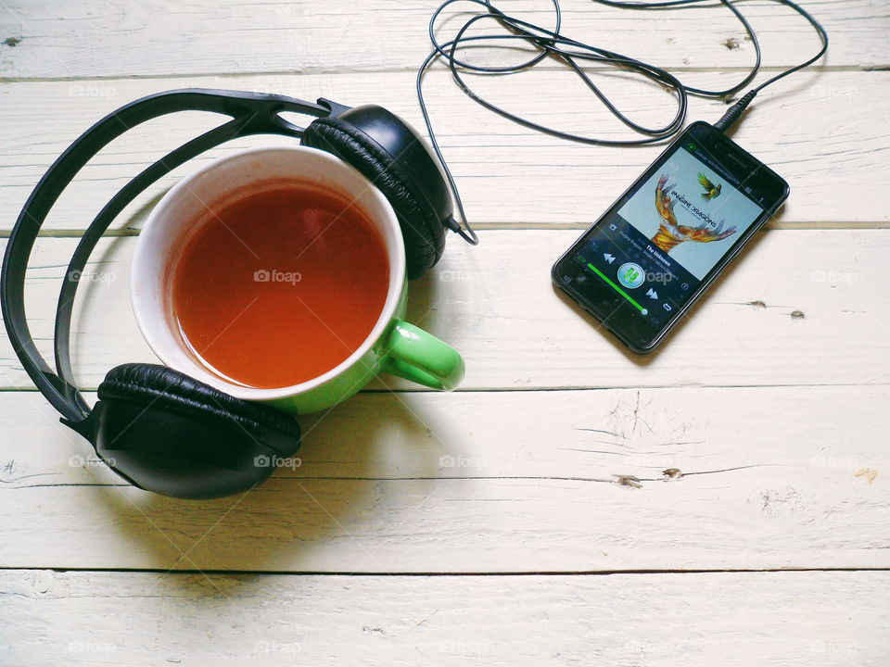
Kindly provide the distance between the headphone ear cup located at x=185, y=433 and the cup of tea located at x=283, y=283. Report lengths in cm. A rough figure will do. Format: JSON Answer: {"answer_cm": 8}
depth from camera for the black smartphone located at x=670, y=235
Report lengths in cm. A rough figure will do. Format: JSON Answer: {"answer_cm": 42}
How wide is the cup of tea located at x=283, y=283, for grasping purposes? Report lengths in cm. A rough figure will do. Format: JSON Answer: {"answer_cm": 12}
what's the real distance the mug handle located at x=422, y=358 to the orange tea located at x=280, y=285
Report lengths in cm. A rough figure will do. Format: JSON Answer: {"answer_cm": 8}
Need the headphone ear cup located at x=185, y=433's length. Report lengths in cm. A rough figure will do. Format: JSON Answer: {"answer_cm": 9}
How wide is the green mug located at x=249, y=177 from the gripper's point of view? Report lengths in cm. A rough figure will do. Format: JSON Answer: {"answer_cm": 11}
